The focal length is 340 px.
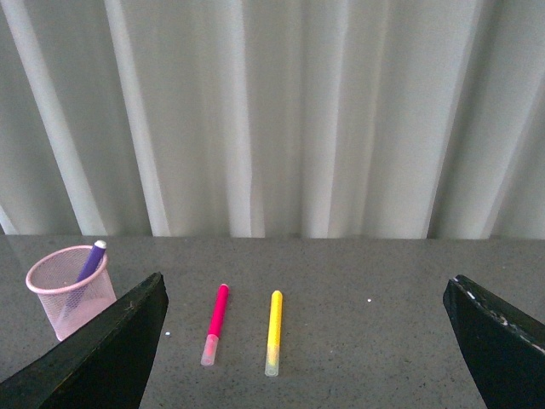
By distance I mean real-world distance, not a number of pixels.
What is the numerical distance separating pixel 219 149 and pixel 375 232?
349 millimetres

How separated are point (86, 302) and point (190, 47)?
401 millimetres

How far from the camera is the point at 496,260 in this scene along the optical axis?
589 millimetres

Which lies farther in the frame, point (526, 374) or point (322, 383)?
point (322, 383)

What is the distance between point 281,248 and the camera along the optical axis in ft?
2.056

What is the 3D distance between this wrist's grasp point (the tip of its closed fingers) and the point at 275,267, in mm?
483

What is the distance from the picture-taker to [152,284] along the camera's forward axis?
0.300ft

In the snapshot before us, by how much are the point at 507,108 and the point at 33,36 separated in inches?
28.18

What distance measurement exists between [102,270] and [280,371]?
0.253 metres

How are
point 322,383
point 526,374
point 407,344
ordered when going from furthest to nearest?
point 407,344
point 322,383
point 526,374

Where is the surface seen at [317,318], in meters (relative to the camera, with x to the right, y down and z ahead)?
(0.062, 0.153, 0.474)

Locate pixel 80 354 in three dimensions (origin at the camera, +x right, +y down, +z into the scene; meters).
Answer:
(-0.038, 0.029, 0.067)

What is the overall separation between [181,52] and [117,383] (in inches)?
21.50

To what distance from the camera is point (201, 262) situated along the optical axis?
0.590 metres

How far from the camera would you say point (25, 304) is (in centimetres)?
50.2

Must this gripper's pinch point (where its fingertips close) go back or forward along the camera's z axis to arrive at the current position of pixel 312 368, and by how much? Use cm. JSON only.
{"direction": "forward", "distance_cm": 30.4}

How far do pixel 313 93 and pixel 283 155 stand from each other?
0.408 feet

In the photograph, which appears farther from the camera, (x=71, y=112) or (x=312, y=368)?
(x=71, y=112)

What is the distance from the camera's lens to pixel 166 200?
0.619 metres

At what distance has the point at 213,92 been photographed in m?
0.566

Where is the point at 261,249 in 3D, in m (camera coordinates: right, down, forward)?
(-0.022, 0.074, 0.624)

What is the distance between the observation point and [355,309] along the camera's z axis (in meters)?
0.487

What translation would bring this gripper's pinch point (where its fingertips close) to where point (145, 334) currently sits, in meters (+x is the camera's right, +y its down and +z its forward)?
(-0.041, 0.010, -0.014)

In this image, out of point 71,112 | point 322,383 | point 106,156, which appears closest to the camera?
point 322,383

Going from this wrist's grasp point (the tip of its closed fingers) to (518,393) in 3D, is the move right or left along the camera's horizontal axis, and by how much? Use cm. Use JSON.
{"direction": "right", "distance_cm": 4.6}

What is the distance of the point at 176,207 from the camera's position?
2.102 feet
